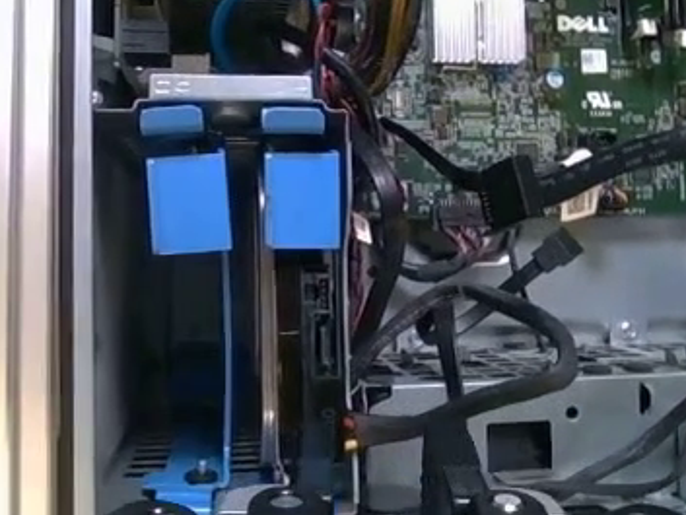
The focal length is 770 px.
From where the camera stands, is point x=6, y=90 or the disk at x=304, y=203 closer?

the disk at x=304, y=203

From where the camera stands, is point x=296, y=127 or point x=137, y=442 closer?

point x=296, y=127

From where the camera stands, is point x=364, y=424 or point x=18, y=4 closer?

point x=364, y=424

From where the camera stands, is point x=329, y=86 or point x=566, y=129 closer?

point x=329, y=86

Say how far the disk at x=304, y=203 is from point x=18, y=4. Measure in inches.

8.8 inches

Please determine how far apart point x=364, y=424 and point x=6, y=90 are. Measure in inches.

9.6 inches

